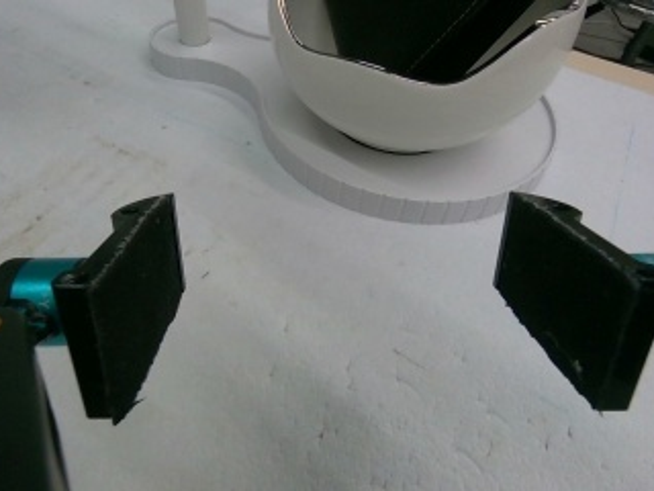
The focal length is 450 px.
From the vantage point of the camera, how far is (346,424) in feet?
0.505

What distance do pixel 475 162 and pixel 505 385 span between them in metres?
0.111

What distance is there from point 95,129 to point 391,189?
166 millimetres

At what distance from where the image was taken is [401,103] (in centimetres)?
17.1

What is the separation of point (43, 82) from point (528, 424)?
31.2cm

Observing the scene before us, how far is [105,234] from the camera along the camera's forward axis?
0.639ft

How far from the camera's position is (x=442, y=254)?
204 mm

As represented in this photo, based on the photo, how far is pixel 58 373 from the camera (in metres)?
0.154

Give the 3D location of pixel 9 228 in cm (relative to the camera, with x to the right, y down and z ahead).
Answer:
(-14.4, -0.8, 19.3)

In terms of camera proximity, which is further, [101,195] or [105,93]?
[105,93]

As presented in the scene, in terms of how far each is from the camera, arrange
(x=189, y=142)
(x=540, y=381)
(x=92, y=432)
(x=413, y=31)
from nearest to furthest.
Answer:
(x=92, y=432) → (x=540, y=381) → (x=413, y=31) → (x=189, y=142)

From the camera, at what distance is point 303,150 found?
0.727 ft

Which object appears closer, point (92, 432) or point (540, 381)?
point (92, 432)

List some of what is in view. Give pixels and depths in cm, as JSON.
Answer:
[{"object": "mat", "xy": [301, 408], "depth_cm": 15.6}, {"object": "bowl", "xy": [424, 101], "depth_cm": 16.8}]

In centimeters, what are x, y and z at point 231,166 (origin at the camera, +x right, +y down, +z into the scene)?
(-5.0, -4.1, 22.9)

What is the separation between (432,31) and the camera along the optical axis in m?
0.193

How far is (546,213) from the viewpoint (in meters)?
0.096

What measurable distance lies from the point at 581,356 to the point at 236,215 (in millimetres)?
157
